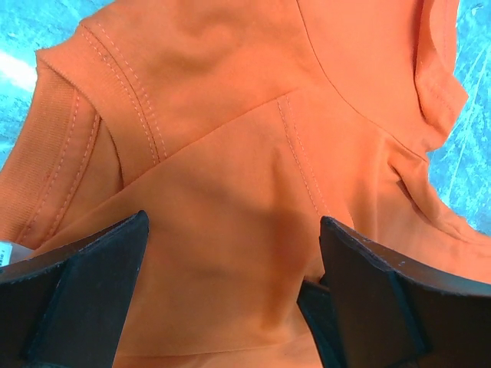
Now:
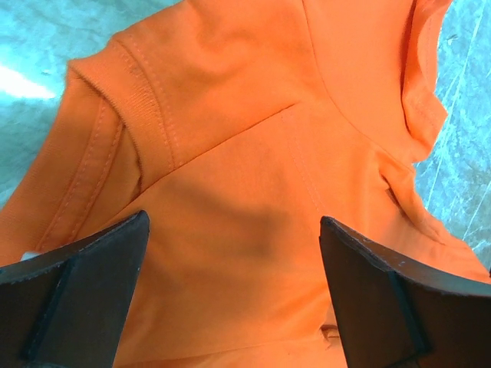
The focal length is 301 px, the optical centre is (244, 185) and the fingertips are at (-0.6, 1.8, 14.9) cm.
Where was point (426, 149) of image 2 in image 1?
[442, 136]
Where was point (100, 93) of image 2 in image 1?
[71, 84]
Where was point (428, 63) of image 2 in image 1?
[445, 39]
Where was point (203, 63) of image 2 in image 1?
[181, 48]
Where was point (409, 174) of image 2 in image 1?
[422, 164]
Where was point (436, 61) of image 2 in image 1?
[457, 35]
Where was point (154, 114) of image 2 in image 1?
[131, 104]
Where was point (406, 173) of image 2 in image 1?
[419, 163]
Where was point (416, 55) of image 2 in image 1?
[430, 32]
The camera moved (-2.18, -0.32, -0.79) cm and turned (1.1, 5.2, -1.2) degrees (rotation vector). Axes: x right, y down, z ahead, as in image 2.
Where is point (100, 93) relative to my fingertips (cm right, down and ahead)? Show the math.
Match in image 1: (71, 84)
Lens distortion: small
Without the rotation = (71, 84) rotated by (-1.1, -5.2, 1.2) degrees = (36, 81)
Parallax in x = 36 - 100 = -64 px
Pixels from centre = 36 - 244 = -208 px
Depth = (focal length × move right - pixels from centre × move ahead) / parallax = (301 × (-2.18) - (-208) × (-0.79)) / (-64) = (-656.18 - 164.32) / (-64) = -820.5 / (-64) = 12.8 cm
Right of the camera = (x - centre x) × depth / focal length = (100 - 244) × 12.8 / 301 = -6.1 cm
Down from the camera = (y - centre y) × depth / focal length = (93 - 185) × 12.8 / 301 = -3.9 cm
From the fingertips = (right, down, depth) - fingertips = (-6.1, -3.9, 12.8) - (-0.6, 1.8, 14.9) = (-5.5, -5.7, -2.1) cm
Between the fingers? no
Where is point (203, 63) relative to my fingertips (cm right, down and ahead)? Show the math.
Match in image 1: (181, 48)
Lens distortion: small
Without the rotation = (181, 48) rotated by (-1.1, -5.2, 1.2) degrees = (155, 50)
Parallax in x = 155 - 203 = -48 px
Pixels from centre = 155 - 244 = -89 px
Depth = (focal length × move right - pixels from centre × move ahead) / parallax = (301 × (-2.18) - (-89) × (-0.79)) / (-48) = (-656.18 - 70.31) / (-48) = -726.49 / (-48) = 15.1 cm
Right of the camera = (x - centre x) × depth / focal length = (203 - 244) × 15.1 / 301 = -2.1 cm
Down from the camera = (y - centre y) × depth / focal length = (63 - 185) × 15.1 / 301 = -6.1 cm
From the fingertips = (right, down, depth) - fingertips = (-2.1, -6.1, 15.1) - (-0.6, 1.8, 14.9) = (-1.5, -7.9, 0.2) cm
Between the fingers? no
